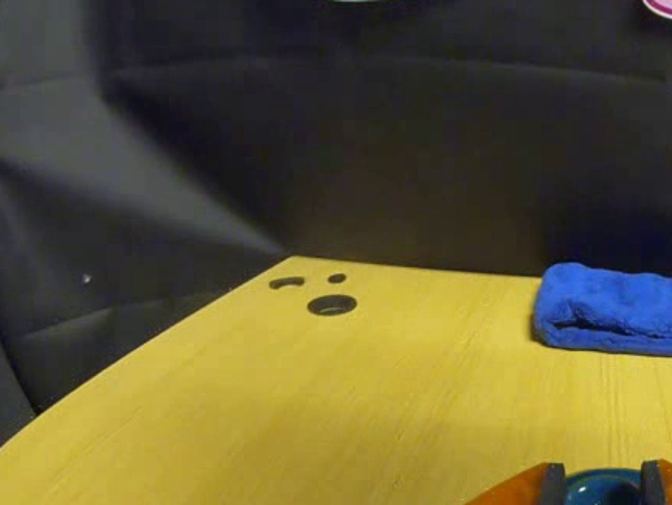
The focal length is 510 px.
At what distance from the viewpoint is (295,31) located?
0.521m

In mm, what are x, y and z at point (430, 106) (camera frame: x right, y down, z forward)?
(90, -172, 506)

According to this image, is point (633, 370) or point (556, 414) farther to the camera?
point (633, 370)

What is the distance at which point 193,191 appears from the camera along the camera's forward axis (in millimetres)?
709

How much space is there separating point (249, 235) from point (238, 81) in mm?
248

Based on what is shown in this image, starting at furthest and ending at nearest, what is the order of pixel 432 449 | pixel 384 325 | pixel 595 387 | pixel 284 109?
pixel 284 109 > pixel 384 325 > pixel 595 387 > pixel 432 449

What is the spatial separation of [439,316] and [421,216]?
0.464 ft

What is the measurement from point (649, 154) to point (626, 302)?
0.177 m

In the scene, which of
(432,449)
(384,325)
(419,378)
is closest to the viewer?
(432,449)

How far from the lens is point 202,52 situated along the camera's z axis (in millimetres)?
581

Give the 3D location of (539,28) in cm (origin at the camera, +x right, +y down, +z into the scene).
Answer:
(17.2, -24.5, 41.2)

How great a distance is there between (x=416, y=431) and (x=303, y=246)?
1.350ft

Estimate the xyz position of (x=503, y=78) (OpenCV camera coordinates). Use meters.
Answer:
(0.153, -0.197, 0.454)

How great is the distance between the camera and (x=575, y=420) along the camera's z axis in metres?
0.312

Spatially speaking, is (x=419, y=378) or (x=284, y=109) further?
(x=284, y=109)

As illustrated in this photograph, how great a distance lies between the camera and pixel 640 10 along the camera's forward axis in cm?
35.6

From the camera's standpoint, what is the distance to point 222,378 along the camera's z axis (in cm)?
44.1

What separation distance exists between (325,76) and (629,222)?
0.389m

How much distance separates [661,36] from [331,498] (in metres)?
0.508

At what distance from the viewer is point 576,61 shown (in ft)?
1.351

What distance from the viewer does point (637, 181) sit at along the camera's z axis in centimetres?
44.6

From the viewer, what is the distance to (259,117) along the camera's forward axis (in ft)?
1.979

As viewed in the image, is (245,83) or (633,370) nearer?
(633,370)
